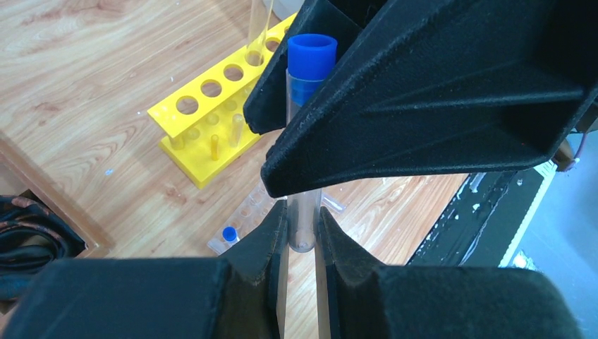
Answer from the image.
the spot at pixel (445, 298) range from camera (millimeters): 31
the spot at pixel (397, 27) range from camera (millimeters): 59
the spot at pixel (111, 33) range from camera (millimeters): 403
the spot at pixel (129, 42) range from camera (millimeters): 407
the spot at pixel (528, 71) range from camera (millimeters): 72
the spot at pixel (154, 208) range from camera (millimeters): 360
